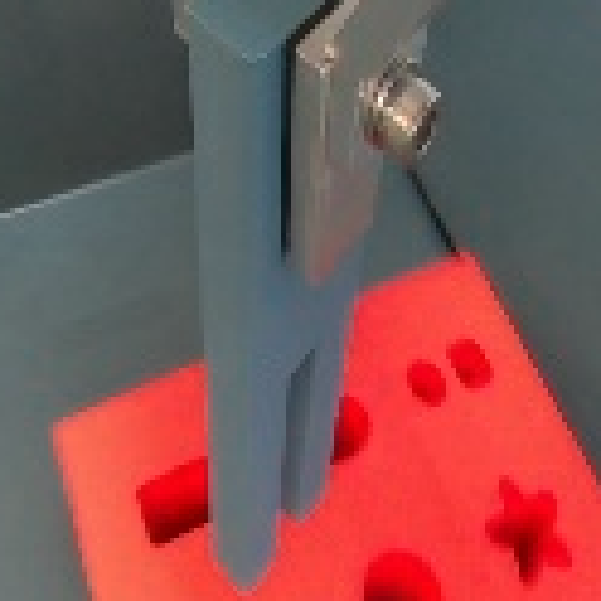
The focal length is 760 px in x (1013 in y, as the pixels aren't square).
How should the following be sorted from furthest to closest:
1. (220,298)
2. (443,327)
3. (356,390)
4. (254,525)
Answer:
(443,327) > (356,390) > (254,525) > (220,298)

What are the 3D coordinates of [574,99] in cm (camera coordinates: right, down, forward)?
(15.2, -8.4, 43.7)

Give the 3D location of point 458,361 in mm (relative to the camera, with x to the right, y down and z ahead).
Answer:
(80, 24, 396)

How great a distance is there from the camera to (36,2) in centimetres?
40.9

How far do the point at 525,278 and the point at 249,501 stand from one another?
298mm

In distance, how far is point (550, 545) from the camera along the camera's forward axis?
1.137ft

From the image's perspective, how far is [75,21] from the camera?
1.391ft

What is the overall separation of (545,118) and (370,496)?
0.209m

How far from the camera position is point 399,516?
1.110 feet

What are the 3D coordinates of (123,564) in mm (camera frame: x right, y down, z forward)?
(-75, 84, 312)

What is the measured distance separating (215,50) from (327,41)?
0.017 meters

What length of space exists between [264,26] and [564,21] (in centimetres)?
37.7

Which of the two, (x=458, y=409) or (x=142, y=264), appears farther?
(x=142, y=264)

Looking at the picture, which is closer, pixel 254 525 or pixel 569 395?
pixel 254 525

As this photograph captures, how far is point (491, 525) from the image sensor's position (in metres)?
0.347

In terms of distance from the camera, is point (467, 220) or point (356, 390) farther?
point (467, 220)

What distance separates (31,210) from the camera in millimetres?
462

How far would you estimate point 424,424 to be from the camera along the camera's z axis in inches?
14.28

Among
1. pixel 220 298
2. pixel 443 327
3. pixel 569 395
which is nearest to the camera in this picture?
pixel 220 298

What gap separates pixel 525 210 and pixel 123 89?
24.4 cm

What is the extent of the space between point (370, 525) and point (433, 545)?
28mm

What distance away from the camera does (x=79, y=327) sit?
0.425 metres

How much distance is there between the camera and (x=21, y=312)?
42.5cm
